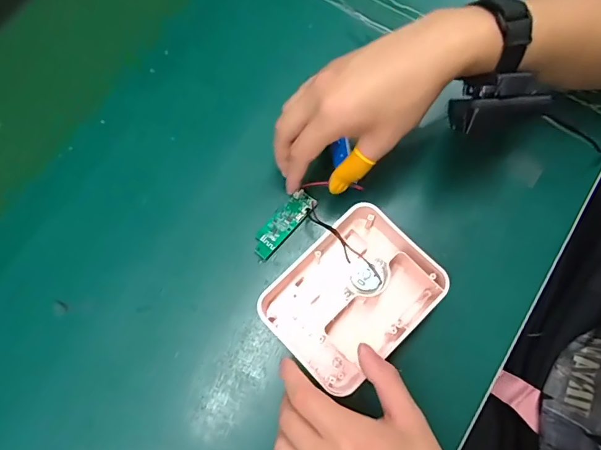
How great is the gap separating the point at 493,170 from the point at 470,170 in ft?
0.065

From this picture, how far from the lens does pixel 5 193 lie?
449 mm

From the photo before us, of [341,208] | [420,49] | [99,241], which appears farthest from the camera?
[99,241]

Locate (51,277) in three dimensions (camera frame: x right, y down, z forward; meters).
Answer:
(-0.263, 0.056, 0.454)

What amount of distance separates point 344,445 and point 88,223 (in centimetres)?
36.7

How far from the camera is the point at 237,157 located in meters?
0.504

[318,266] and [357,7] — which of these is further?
[357,7]

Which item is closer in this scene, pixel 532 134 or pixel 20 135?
pixel 532 134

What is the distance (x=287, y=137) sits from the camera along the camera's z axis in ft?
1.139

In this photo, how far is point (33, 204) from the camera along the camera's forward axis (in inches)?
18.09

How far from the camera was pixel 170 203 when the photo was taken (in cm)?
50.7

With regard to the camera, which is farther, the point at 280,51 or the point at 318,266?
the point at 280,51

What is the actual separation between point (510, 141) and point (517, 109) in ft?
0.258

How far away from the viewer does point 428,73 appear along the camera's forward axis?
11.41 inches

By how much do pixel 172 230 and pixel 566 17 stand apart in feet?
1.394

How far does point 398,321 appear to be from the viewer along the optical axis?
357 mm

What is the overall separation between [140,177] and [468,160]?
354 mm

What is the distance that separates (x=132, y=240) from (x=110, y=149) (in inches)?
4.15

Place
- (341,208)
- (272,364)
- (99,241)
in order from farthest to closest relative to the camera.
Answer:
(99,241) > (341,208) > (272,364)

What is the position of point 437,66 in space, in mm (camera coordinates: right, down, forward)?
(91, -106, 287)

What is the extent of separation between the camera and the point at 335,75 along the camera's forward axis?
1.014 feet

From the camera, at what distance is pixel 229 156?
50.3 centimetres

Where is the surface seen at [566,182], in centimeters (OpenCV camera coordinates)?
(24.5, -4.0, 39.7)
